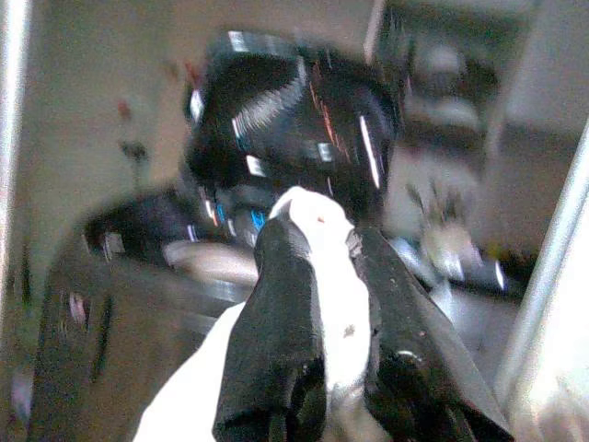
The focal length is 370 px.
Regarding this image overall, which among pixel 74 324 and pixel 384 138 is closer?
pixel 74 324

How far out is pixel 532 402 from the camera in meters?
0.432

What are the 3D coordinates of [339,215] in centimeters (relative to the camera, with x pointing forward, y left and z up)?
(9.1, -1.1, 0.0)

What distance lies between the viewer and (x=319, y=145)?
0.824 m

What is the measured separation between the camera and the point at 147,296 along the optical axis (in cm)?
46.5

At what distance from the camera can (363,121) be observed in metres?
0.844

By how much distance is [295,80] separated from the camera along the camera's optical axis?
2.693 feet

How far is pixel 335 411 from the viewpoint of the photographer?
0.203 feet

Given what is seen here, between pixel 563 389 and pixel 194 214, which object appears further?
pixel 194 214

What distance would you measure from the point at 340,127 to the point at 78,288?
0.597 meters

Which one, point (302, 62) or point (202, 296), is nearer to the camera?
point (202, 296)

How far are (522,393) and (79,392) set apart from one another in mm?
557

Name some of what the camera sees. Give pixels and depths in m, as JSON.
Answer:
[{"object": "white cloth", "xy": [336, 303], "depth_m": 0.070}]

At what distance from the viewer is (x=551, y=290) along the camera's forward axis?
45.0 centimetres

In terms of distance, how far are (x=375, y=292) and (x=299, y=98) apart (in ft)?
2.627

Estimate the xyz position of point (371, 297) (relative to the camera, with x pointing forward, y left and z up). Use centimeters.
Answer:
(6.6, -1.4, -1.5)

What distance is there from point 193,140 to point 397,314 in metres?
0.812

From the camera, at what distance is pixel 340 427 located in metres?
0.062
